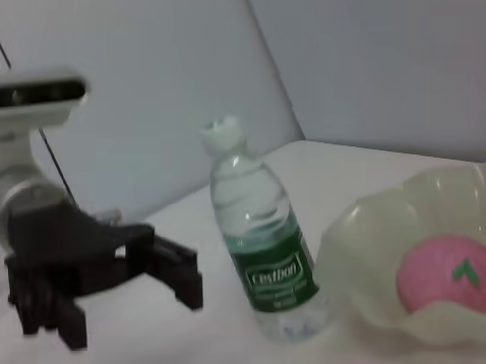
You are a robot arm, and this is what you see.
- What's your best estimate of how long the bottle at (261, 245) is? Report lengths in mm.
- Around 177 mm.
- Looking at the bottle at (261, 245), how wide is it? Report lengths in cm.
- Around 5.7 cm.
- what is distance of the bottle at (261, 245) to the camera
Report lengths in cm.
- Around 45.6 cm.
